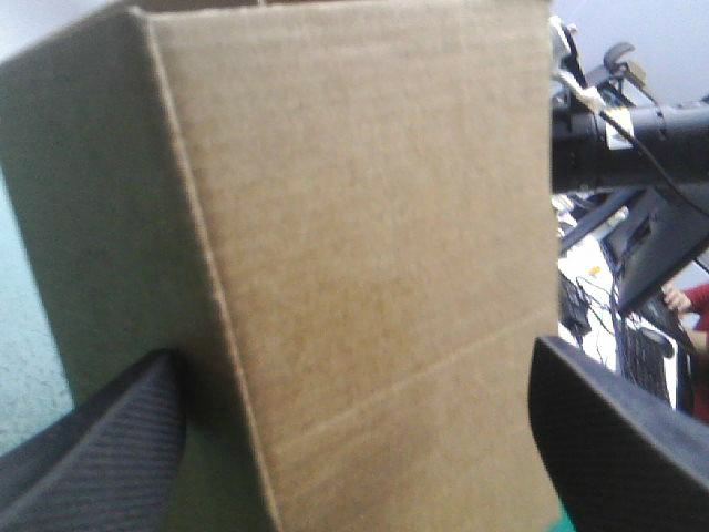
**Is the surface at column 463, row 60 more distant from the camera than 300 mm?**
no

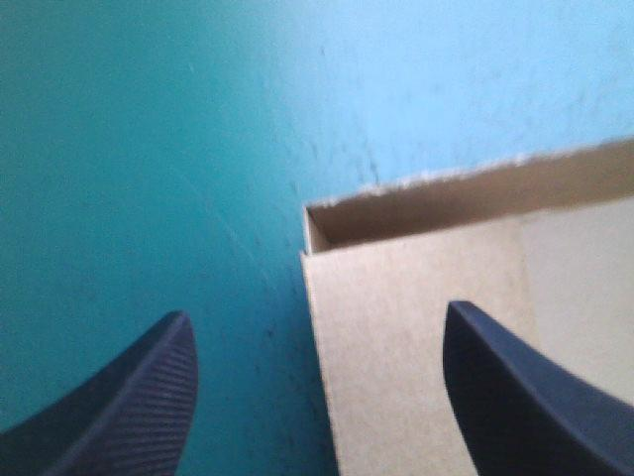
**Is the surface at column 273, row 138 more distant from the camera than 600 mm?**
no

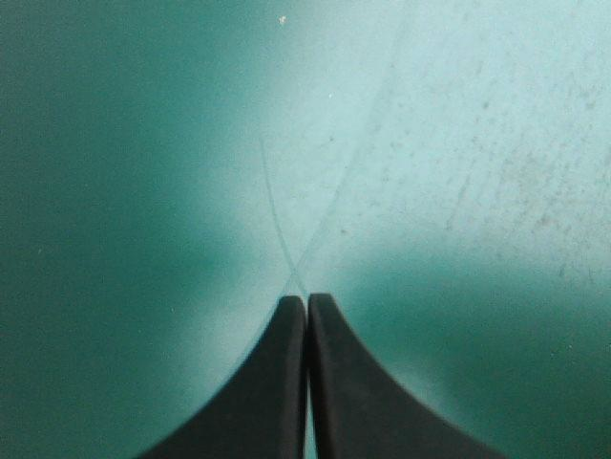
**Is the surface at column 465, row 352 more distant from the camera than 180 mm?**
yes

